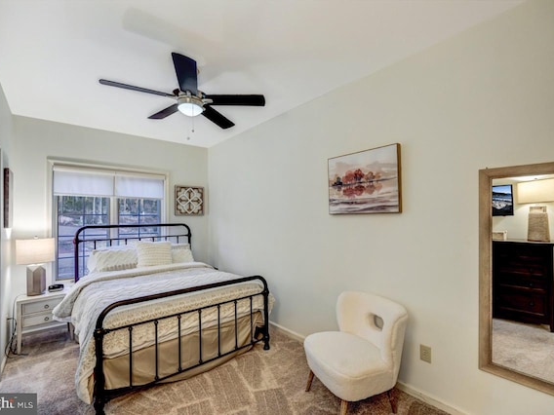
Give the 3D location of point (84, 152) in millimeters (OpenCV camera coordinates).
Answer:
(-2593, -742, 3808)

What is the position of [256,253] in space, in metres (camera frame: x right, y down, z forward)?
(-0.28, 0.63, 3.81)

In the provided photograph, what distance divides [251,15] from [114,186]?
10.9 feet

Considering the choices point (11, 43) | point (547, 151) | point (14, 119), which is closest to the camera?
point (547, 151)

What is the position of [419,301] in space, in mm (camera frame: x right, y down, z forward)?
(1098, 723, 2121)

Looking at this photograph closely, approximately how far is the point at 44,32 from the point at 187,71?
3.26 ft

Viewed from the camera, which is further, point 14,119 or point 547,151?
point 14,119

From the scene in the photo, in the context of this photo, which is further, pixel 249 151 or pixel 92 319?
pixel 249 151

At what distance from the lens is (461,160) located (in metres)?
1.92

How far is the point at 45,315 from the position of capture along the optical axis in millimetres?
3054

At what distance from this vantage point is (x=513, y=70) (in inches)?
66.8

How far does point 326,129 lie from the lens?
2.84m

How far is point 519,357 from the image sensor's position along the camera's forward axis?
5.53 feet

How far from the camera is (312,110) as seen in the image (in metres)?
2.99

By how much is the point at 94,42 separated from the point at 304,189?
2.18 m

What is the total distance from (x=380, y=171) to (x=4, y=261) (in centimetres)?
358

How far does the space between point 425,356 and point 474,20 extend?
236 centimetres

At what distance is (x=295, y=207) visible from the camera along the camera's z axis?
3212mm

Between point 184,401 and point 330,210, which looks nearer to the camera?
point 184,401

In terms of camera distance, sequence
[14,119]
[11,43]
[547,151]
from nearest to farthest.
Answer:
1. [547,151]
2. [11,43]
3. [14,119]

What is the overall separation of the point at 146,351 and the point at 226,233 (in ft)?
7.62

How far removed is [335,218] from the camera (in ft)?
9.06

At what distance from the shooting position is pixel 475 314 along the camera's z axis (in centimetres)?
183
